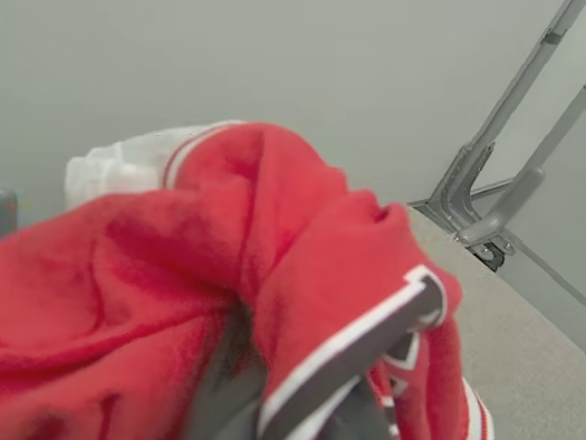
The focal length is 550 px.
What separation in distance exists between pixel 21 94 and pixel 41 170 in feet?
0.33

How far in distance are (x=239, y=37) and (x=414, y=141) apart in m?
0.46

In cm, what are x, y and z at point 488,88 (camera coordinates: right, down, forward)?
(36.7, -24.5, 104.6)

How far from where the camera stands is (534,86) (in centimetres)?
106.7

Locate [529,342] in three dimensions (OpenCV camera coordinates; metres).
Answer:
(0.222, 0.115, 0.501)

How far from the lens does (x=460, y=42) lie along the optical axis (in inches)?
36.10

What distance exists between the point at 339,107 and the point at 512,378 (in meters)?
0.52

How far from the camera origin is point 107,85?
2.041 feet

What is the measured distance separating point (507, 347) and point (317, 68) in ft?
1.54

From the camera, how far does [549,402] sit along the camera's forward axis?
45.0cm

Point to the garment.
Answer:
(86,332)

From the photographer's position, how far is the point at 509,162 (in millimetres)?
1163

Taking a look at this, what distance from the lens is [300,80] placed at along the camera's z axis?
2.562 ft

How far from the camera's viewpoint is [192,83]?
0.69 meters

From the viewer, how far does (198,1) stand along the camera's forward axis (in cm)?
61.8
